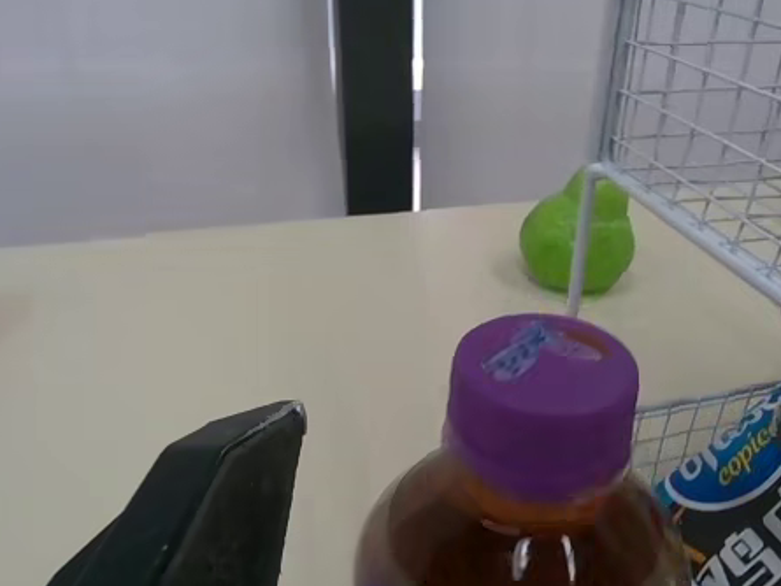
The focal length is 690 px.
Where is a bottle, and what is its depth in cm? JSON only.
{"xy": [523, 571], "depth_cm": 10.7}
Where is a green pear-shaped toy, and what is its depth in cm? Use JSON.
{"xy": [550, 223], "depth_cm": 44.5}
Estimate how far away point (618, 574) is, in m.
0.11
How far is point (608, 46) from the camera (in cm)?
18.3
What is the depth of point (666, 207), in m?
0.18
